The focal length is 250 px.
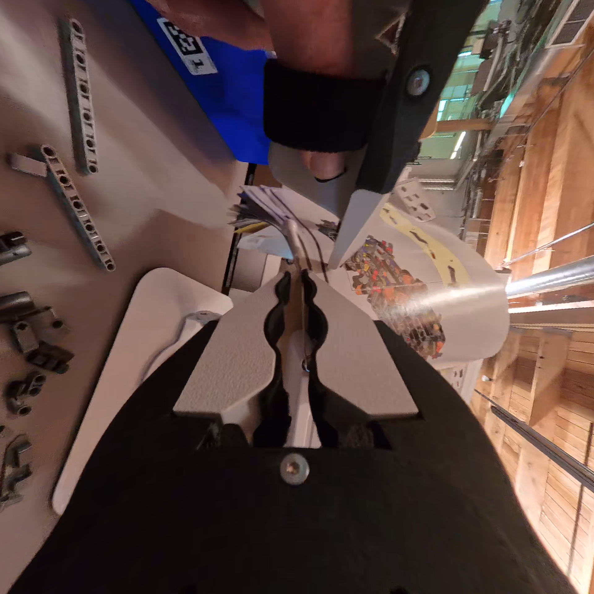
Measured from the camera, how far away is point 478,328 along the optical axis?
20.7cm

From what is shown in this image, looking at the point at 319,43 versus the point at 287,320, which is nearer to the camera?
the point at 319,43

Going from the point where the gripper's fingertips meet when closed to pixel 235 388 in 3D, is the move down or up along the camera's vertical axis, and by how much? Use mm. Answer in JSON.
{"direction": "down", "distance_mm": 40}

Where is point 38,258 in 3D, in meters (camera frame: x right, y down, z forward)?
(-0.170, -0.025, 0.164)

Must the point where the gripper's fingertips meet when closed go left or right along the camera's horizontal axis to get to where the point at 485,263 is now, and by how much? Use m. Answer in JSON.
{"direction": "right", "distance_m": 0.178}

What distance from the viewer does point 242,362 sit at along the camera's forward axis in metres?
0.077

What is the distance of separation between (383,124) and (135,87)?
225mm

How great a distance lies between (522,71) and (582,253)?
3.670 metres

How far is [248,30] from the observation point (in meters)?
0.097

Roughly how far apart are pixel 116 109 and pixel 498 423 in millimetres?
6288

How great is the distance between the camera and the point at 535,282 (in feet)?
9.967

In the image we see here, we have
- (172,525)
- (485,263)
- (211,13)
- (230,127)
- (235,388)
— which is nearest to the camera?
(172,525)

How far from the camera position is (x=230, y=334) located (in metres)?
0.087

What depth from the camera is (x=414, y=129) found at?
0.267 ft

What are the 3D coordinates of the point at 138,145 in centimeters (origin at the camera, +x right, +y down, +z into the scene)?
(-13.4, -12.8, 21.1)

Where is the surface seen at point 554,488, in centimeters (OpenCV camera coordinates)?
(330.4, 245.6, 319.3)

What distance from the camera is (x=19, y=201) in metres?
0.151

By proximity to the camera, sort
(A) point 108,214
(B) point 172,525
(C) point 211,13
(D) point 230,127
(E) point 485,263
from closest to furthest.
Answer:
(B) point 172,525, (C) point 211,13, (A) point 108,214, (E) point 485,263, (D) point 230,127

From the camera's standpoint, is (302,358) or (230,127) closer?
(302,358)

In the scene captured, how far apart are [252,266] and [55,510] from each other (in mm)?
337

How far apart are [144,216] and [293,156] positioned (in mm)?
177

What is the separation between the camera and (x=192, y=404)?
0.214ft

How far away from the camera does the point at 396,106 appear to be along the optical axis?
78mm

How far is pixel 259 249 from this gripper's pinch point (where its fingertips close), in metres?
0.038

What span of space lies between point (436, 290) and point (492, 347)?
88 mm

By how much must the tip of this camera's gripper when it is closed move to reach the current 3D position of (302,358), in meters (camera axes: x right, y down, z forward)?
(0.003, 0.055, 0.011)

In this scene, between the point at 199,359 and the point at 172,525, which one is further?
the point at 199,359
